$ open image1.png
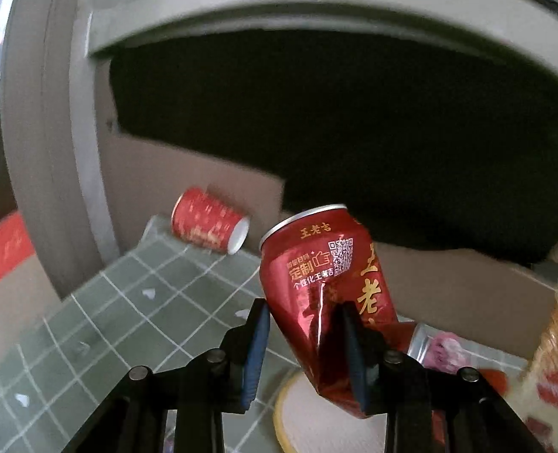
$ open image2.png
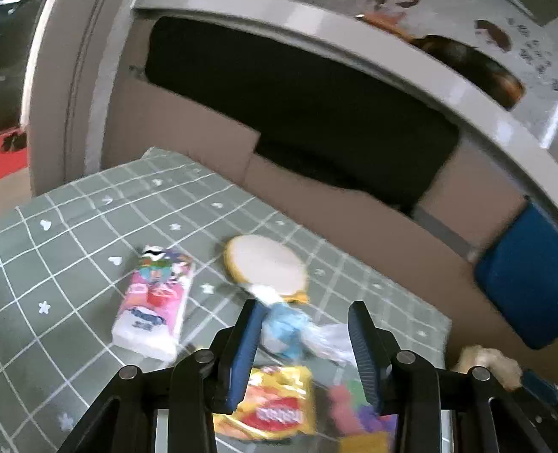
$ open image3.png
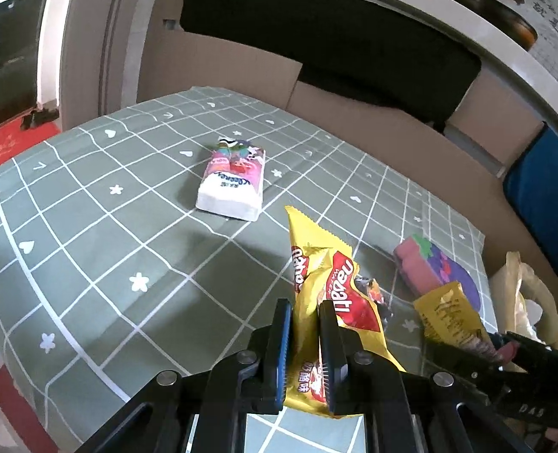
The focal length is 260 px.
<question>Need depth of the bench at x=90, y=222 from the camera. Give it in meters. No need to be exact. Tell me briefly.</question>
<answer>Close to 0.17 metres.</answer>
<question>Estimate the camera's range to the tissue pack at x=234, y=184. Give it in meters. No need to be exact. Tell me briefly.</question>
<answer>Around 0.22 metres.</answer>
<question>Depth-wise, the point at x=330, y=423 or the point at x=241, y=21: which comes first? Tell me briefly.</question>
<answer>Pretty sure it's the point at x=330, y=423.</answer>
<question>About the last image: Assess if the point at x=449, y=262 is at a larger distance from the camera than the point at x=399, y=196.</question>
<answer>No.</answer>
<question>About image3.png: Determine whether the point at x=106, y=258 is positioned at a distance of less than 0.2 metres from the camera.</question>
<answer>Yes.</answer>
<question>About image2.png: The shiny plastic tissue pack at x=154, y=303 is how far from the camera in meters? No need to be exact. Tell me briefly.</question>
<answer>Approximately 0.19 metres.</answer>
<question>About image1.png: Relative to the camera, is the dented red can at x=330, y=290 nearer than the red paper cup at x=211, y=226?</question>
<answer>Yes.</answer>
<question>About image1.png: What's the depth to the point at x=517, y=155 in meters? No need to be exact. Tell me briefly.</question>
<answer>Maybe 0.14 metres.</answer>
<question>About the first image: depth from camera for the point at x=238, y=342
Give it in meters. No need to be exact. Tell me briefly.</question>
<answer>It's about 0.08 metres away.</answer>
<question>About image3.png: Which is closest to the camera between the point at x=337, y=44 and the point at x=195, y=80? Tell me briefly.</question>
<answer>Should be the point at x=337, y=44.</answer>
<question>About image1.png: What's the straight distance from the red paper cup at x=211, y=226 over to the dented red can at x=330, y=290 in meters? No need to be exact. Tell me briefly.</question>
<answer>Just about 0.23 metres.</answer>
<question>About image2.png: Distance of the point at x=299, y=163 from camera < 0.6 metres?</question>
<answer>Yes.</answer>
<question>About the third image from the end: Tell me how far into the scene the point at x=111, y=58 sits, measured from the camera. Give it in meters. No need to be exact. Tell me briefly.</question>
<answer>Maybe 0.34 metres.</answer>
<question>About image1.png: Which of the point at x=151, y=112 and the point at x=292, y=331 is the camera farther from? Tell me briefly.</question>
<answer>My answer is the point at x=151, y=112.</answer>
